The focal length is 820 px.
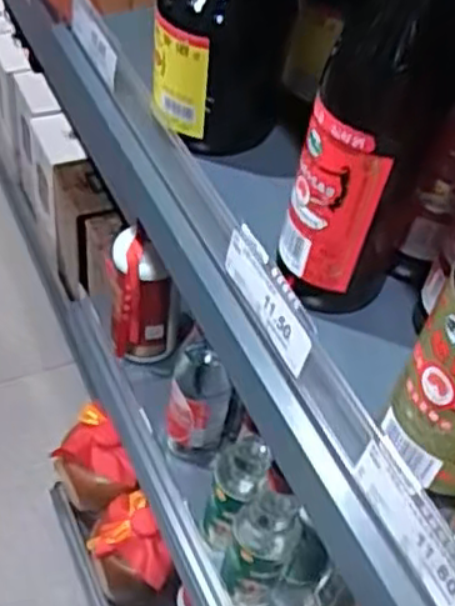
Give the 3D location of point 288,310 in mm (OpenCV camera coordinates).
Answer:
(34, 5, 486)

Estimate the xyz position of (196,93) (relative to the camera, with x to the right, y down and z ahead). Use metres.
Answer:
(-0.023, -0.141, 0.578)

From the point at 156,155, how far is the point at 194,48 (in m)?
0.102

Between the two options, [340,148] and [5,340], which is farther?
[5,340]

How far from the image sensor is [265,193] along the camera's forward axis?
2.056 feet

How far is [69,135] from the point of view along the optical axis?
142.9cm

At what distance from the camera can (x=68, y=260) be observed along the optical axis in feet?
4.677

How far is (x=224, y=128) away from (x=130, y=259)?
24.5 centimetres

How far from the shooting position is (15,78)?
1.490 meters

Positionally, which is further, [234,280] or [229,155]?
[229,155]

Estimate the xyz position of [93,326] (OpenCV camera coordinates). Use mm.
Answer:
(-152, 27, 913)

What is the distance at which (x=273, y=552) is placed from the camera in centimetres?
65.4

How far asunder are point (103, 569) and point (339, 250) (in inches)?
27.24

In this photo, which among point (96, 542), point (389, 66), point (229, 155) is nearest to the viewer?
point (389, 66)

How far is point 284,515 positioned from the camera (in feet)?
2.118

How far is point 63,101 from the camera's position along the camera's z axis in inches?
56.33

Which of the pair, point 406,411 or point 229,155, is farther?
point 229,155

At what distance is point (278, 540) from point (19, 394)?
0.929 m

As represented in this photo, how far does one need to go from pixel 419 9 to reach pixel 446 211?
0.125m

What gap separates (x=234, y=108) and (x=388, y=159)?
0.627ft

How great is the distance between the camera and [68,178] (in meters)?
1.334

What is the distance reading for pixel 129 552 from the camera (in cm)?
101.9

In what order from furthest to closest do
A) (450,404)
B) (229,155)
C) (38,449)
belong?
(38,449) → (229,155) → (450,404)
